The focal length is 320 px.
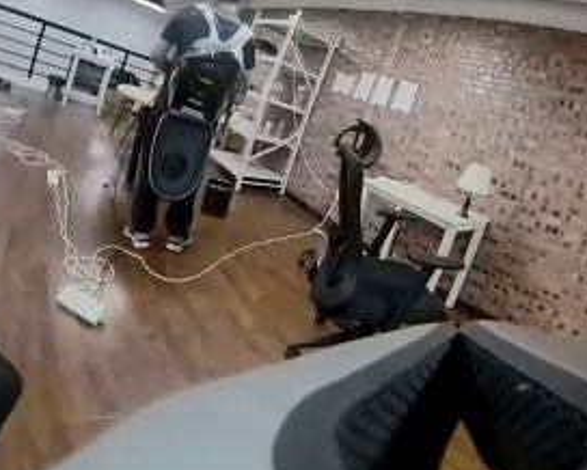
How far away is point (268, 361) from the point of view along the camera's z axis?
1.55m

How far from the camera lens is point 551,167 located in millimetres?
1658

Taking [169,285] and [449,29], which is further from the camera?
[449,29]

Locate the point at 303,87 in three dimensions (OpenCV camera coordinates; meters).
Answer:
(0.017, -1.643, 3.589)

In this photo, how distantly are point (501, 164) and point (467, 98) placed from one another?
2.119 feet

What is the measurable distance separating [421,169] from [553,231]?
1.18 m

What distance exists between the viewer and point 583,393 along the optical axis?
0.05 meters

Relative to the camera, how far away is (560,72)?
152.5cm

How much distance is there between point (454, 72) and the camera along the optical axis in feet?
7.27

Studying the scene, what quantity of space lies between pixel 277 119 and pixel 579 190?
323.2 cm

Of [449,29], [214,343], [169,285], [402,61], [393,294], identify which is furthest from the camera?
[402,61]

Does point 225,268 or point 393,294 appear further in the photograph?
point 225,268

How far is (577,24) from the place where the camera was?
4.415ft

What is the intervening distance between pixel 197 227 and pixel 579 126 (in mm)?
2818

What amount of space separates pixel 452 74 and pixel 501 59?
45.3 cm

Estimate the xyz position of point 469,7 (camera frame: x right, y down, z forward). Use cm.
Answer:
(132.4, -193.5, 203.5)

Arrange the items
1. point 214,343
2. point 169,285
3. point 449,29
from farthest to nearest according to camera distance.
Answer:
point 449,29 > point 169,285 > point 214,343

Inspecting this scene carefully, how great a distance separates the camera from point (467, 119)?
2.15 metres

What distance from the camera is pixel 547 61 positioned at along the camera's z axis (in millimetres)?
1588

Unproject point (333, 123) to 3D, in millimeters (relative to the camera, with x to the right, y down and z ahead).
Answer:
(362, -1148, 3343)

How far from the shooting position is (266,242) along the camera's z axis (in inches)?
105.43

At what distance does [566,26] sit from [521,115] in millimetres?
792

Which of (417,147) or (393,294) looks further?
(417,147)
